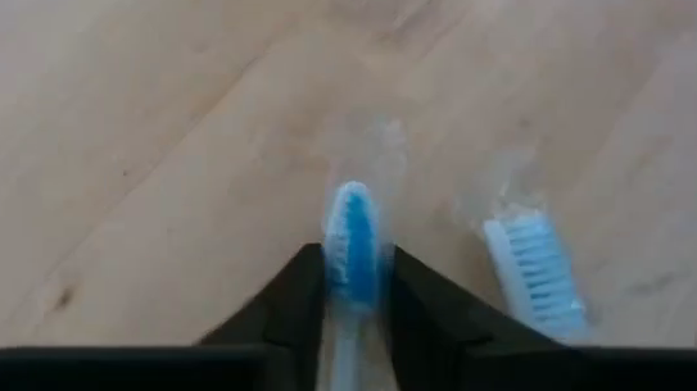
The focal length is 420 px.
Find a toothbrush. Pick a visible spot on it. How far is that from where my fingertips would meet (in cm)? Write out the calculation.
Where the fingertips would meet: at (346, 257), depth ≈ 11.0 cm
Toothbrush: at (351, 231), depth ≈ 9.7 cm
Forward = object depth - fingertip depth = 9.7 - 11.0 = -1.3 cm
Right of the fingertips ≈ 0.0 cm
Down from the fingertips ≈ -0.8 cm
Total distance = √(forward² + right² + down²) = √((-1.3)² + 0.0² + (-0.8)²) = 1.5 cm
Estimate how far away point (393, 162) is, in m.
0.110
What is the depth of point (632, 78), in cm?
11.6
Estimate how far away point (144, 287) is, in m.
0.103
